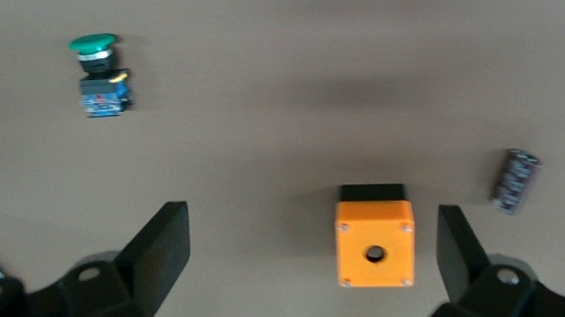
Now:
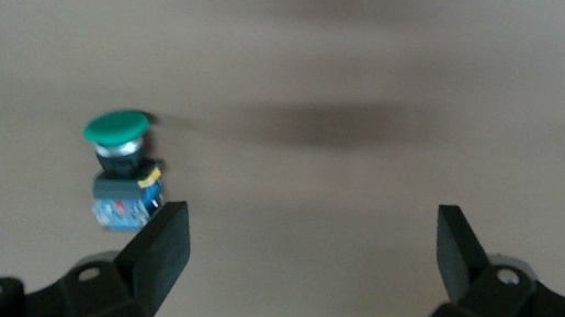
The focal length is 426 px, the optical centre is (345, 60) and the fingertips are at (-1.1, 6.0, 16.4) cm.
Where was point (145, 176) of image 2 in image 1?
[115, 76]
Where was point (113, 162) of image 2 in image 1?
[91, 65]
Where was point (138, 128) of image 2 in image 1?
[108, 42]
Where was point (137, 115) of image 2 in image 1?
[107, 35]
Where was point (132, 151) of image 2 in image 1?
[103, 57]
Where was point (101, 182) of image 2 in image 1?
[84, 82]
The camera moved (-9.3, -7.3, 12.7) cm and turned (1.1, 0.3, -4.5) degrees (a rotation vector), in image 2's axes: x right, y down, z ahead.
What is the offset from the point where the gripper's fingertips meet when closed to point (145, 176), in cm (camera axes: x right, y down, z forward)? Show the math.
Same point in image 1: (115, 76)
Lens distortion: small
Corrected for the turn = (115, 76) rotated by (-1.1, -0.3, 4.5) degrees = (111, 66)
Parallax in y = 66 − 176 = -110 px
Pixels from centre = 66 − 60 = 6 px
Depth = (focal length × move down − pixels from centre × move ahead) / parallax = (426 × (-7.3) − 6 × 12.7) / (-110) = (-3109.8 − 76.2) / (-110) = -3186 / (-110) = 29.0 cm
Right of the camera = (x − centre x) × depth / focal length = (145 − 345) × 29.0 / 426 = -13.6 cm
Down from the camera = (y − centre y) × depth / focal length = (176 − 60) × 29.0 / 426 = 7.9 cm
Offset = (right, down, depth) − fingertips = (-13.6, 7.9, 29.0) − (-1.1, 6.0, 16.4) = (-12.5, 1.9, 12.6) cm
Would closing now pinch that exact spot? no
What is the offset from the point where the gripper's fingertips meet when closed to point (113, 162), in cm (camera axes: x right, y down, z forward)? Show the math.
Same point in image 1: (91, 65)
Lens distortion: small
Corrected for the turn = (91, 65) rotated by (-1.1, -0.3, 4.5) degrees = (88, 53)
Parallax in y = 53 − 162 = -109 px
Pixels from centre = 53 − 60 = -7 px
Depth = (focal length × move down − pixels from centre × move ahead) / parallax = (426 × (-7.3) − (-7) × 12.7) / (-109) = (-3109.8 − (-88.9)) / (-109) = -3020.9 / (-109) = 27.7 cm
Right of the camera = (x − centre x) × depth / focal length = (113 − 345) × 27.7 / 426 = -15.1 cm
Down from the camera = (y − centre y) × depth / focal length = (162 − 60) × 27.7 / 426 = 6.6 cm
Offset = (right, down, depth) − fingertips = (-15.1, 6.6, 27.7) − (-1.1, 6.0, 16.4) = (-14.0, 0.6, 11.3) cm
Would closing now pinch that exact spot? no
